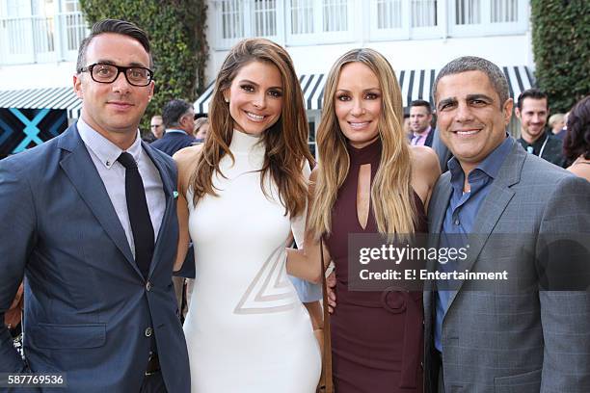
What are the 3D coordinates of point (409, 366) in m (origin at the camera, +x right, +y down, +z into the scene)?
(0.49, 0.73, 2.37)

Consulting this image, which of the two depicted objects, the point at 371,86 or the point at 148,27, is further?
the point at 148,27

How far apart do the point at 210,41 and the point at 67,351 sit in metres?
12.1

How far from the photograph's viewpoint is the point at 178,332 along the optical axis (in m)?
2.23

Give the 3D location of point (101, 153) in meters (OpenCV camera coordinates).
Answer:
(-0.72, -0.16, 2.05)

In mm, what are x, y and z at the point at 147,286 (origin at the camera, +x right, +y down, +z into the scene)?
(-535, 328, 2016)

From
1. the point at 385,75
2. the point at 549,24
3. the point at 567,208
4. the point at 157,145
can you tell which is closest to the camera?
the point at 567,208

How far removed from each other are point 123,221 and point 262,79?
98 cm

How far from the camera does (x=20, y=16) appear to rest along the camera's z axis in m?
14.8

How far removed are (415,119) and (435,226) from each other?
570 cm

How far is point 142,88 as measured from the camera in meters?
2.14

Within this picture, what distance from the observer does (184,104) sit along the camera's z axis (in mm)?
6613

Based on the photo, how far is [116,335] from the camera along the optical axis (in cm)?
194

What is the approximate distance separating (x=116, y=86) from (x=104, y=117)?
0.41 ft

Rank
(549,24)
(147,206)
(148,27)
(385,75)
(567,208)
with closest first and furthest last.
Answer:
(567,208), (147,206), (385,75), (549,24), (148,27)

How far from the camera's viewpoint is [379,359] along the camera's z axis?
95.6 inches

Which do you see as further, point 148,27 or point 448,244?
point 148,27

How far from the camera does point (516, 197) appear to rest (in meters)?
1.94

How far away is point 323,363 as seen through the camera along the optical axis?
2572mm

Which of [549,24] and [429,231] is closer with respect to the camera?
[429,231]

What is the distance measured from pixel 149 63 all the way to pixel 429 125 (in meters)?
6.24

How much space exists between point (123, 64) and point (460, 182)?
1.40 m

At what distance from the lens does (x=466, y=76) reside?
217 centimetres
